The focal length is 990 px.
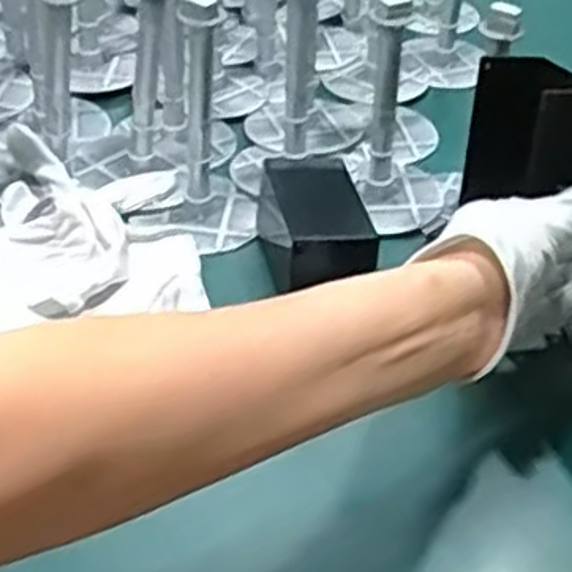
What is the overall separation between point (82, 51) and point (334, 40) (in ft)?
0.789

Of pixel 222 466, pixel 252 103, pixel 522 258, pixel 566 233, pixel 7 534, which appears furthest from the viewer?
pixel 252 103

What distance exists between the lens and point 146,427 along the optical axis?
338 mm

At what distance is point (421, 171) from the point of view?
76.0 centimetres

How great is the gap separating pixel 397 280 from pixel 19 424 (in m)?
0.170

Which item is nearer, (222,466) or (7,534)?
(7,534)

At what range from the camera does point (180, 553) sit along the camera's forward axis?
1.567ft

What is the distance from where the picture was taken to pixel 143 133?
2.256 ft

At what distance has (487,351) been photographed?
1.405 ft

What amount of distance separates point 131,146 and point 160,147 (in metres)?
0.058

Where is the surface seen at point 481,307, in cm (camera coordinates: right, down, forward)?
(8.4, 0.9, 41.9)

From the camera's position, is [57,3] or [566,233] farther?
[57,3]

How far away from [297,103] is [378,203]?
0.305ft

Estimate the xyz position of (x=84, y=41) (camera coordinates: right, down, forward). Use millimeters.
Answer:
(-166, -202, 817)

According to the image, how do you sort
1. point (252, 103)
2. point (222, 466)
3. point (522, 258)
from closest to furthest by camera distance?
point (222, 466), point (522, 258), point (252, 103)

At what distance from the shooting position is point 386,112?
2.247 feet

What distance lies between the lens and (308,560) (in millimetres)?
483

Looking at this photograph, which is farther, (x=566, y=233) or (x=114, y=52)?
(x=114, y=52)

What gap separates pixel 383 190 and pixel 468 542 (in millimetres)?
297

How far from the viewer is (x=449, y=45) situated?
892mm

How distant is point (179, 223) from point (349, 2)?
0.354 m

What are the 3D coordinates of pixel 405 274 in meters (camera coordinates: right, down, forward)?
(0.051, -0.005, 0.416)

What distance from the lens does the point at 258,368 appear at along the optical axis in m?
0.366
